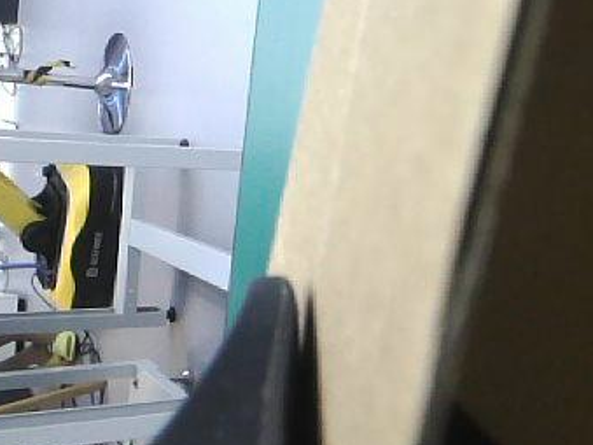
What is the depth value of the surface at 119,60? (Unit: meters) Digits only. 2.88
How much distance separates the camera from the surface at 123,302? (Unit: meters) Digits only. 2.56
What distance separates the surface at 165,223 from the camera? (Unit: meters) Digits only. 2.54
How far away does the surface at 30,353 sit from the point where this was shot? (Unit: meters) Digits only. 2.97
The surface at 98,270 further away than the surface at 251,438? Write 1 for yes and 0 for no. 1
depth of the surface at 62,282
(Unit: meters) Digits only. 2.56
